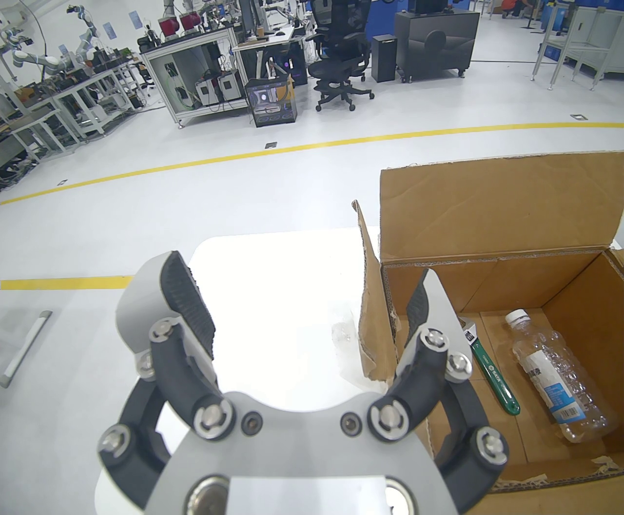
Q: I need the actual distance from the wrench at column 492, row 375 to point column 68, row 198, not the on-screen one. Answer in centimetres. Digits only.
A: 348.8
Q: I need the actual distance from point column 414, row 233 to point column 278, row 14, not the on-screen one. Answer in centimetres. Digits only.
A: 590.7
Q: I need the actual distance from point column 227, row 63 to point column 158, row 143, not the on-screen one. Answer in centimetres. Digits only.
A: 142.7
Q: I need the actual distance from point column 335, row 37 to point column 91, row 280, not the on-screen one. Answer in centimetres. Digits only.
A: 329.4
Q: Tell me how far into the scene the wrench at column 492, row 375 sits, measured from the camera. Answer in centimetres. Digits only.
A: 34.0
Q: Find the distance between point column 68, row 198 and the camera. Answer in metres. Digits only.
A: 2.290
